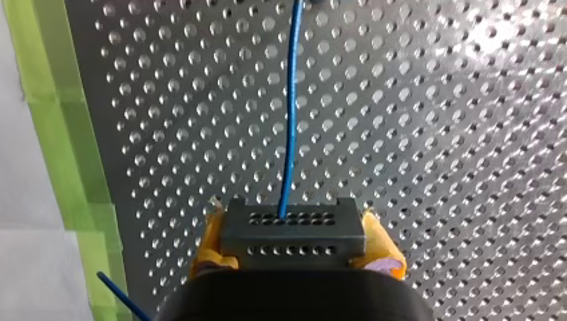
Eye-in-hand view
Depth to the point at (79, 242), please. Around 14.6 inches.
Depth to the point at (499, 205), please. Around 13.1 inches.
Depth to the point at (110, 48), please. Around 12.4 inches.
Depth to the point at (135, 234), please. Around 14.3 inches.
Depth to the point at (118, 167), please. Around 13.6 inches.
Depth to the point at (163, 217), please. Around 14.1 inches.
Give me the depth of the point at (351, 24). Around 11.7 inches.
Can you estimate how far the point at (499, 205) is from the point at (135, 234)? Around 12.4 inches.
